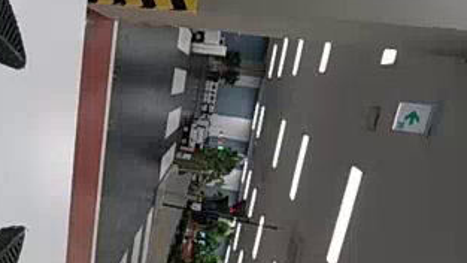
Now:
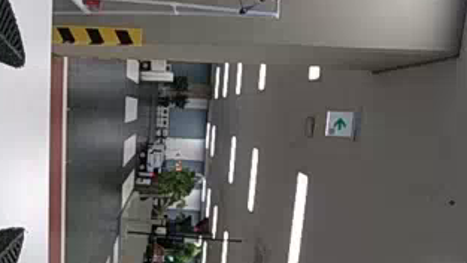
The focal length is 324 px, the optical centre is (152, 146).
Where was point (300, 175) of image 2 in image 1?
[353, 170]
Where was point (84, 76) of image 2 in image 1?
[133, 43]
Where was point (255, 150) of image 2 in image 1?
[306, 136]
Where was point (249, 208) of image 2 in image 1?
[291, 196]
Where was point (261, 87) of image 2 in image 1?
[322, 69]
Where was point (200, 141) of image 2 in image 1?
[247, 120]
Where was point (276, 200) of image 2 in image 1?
[322, 192]
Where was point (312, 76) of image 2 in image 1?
[385, 61]
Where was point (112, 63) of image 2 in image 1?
[164, 31]
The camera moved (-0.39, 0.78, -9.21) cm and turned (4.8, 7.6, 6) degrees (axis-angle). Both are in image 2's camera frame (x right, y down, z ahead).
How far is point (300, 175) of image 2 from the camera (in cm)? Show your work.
Match in image 1: (353, 170)
Lens distortion: small
Without the rotation = (353, 170) rotated by (-4.8, -7.6, -6) degrees = (302, 177)
Shift in x = 302 - 300 = 2 px, too small to triangulate
Depth ≈ 406.8 cm
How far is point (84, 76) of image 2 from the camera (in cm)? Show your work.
Match in image 1: (133, 43)
Lens distortion: small
Without the rotation = (133, 43) rotated by (-4.8, -7.6, -6) degrees = (81, 75)
Shift in x = 81 - 84 = -3 px, too small to triangulate
Depth ≈ 366.2 cm
